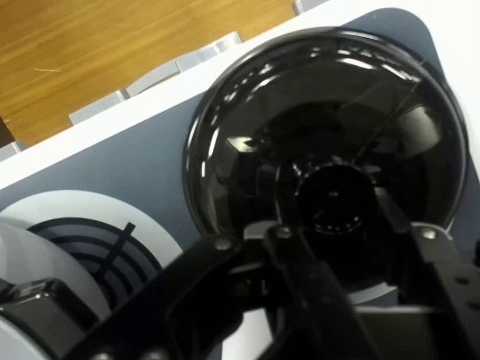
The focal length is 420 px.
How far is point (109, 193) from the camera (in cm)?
18.8
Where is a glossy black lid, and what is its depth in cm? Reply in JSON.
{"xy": [332, 101], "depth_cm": 16.0}
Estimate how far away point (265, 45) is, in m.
0.16
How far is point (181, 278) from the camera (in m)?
0.10
